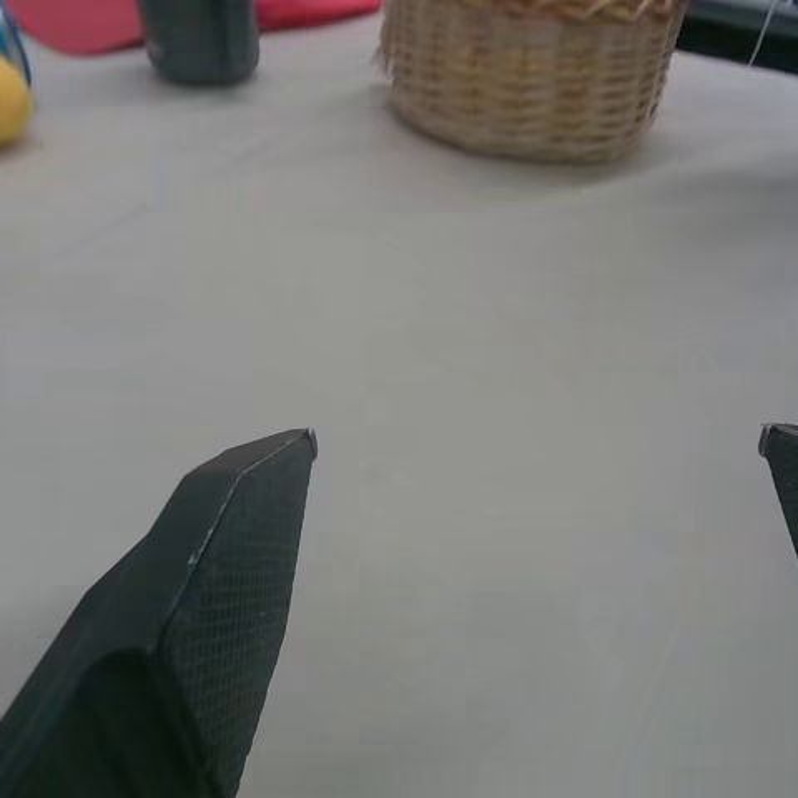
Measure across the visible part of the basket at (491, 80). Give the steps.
True size: about 17.0 cm
Opposite edges: (393, 80), (664, 80)
Size in the image = 664 - 393 = 271 px
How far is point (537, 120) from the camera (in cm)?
39.0
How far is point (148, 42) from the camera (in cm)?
43.1
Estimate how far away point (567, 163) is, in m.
0.429
